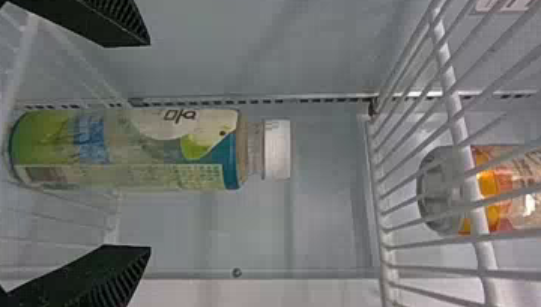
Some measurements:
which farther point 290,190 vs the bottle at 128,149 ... point 290,190
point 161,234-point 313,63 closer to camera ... point 313,63
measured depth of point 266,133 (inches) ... 8.1
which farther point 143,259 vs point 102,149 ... point 102,149
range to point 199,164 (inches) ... 7.7
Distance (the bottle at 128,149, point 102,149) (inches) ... 0.6
